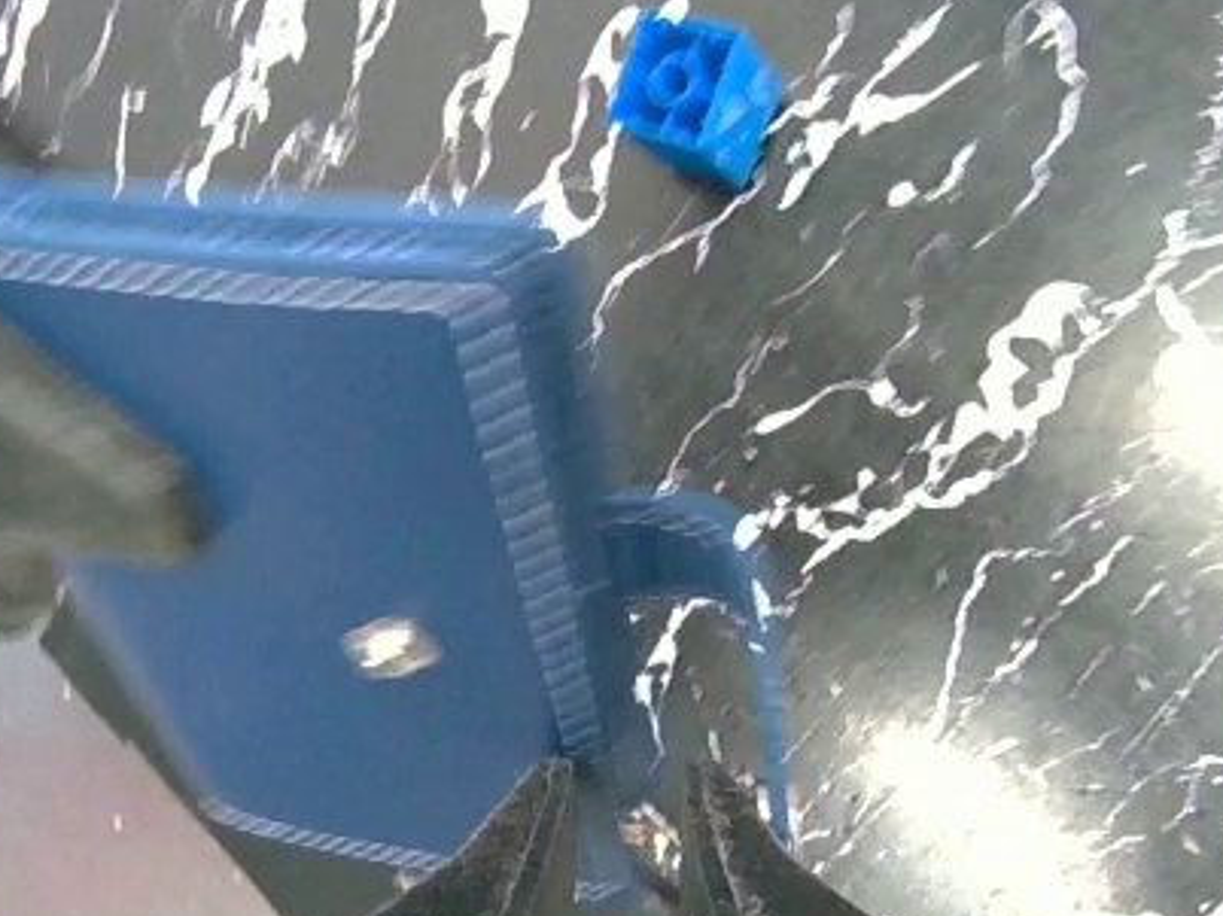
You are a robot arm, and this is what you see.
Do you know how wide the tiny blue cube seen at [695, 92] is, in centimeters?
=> 4.8 cm
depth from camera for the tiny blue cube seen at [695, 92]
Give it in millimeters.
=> 332 mm
